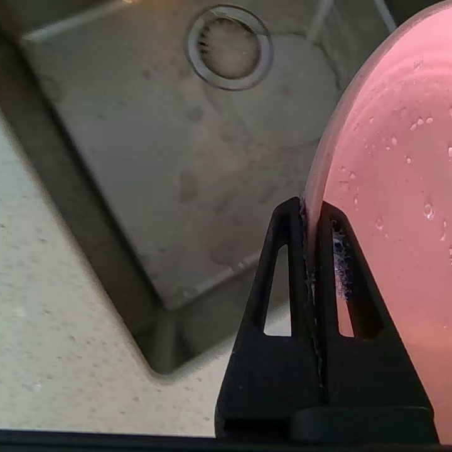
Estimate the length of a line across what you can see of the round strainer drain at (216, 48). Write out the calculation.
Physical span ≈ 11.2 cm
Edge pixels: (186, 48), (271, 48)
Span in the image = 271 - 186 = 85 px
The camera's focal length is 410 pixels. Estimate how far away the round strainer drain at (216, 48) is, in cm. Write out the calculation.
Distance from the camera = focal length × physical span / span in the image = 410 × 11.2 / 85 = 54.0 cm
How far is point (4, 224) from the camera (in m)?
0.278
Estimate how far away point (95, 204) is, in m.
0.472
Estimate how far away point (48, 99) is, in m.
0.469
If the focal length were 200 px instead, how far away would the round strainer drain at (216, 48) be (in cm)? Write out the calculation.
Distance from the camera = focal length × physical span / span in the image = 200 × 11.2 / 85 = 26.4 cm
